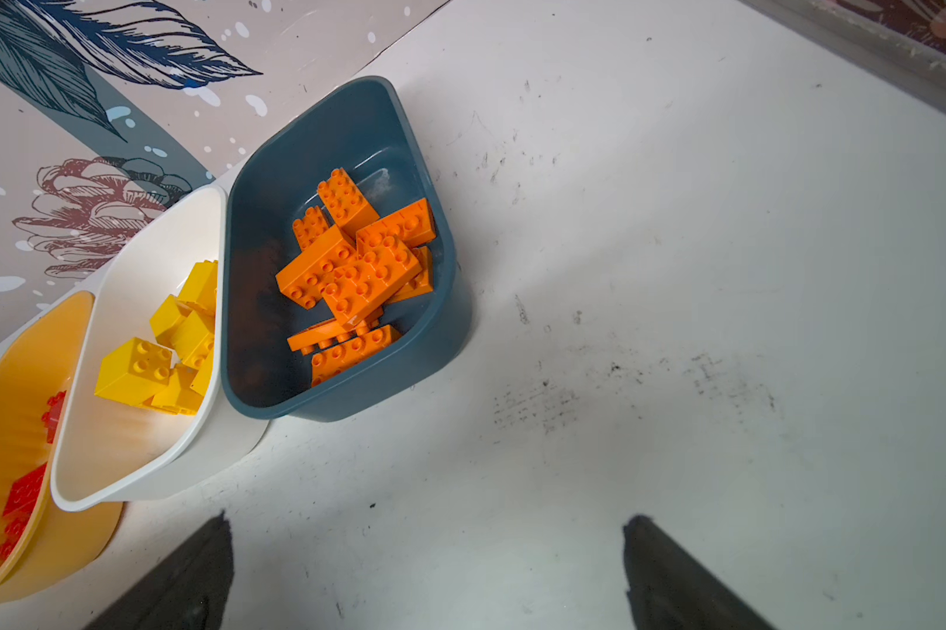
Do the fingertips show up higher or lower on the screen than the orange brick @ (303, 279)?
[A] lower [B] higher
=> A
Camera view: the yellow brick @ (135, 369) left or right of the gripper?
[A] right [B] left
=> B
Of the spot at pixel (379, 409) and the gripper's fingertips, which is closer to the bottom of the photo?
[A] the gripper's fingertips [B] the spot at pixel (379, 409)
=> A
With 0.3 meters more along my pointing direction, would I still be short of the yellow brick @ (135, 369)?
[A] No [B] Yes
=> A
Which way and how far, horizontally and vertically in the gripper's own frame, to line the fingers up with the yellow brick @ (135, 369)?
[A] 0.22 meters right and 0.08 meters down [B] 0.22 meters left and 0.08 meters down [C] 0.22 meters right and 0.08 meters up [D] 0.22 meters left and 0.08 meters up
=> B
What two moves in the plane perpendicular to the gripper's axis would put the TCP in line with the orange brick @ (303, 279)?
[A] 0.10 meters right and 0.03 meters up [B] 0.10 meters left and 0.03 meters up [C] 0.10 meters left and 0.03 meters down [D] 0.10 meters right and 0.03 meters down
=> C
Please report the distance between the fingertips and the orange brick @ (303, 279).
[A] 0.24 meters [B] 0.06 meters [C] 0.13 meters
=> A
